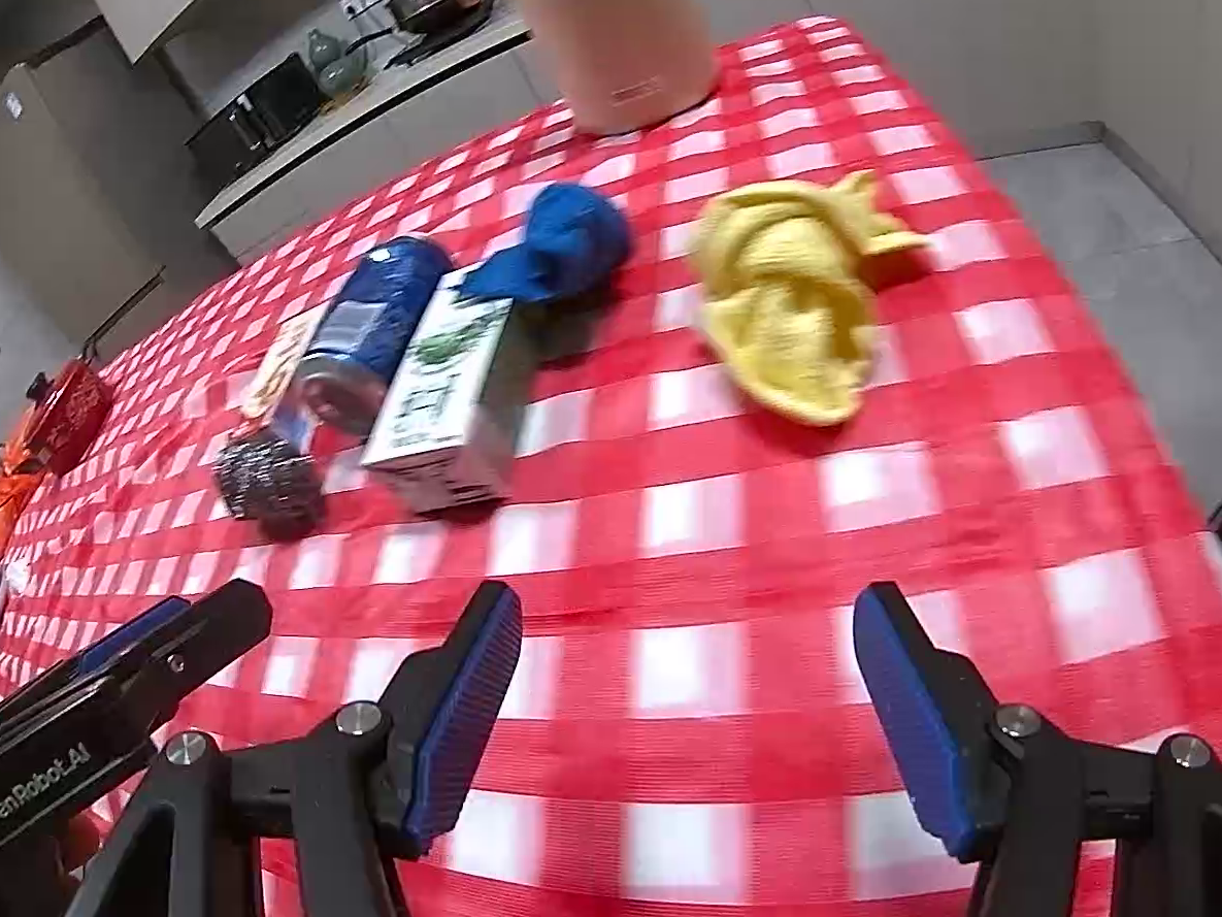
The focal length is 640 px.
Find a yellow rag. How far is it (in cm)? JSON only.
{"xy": [797, 300], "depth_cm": 22.0}
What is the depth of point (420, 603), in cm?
23.2
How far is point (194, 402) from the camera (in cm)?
42.7
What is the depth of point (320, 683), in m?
0.221
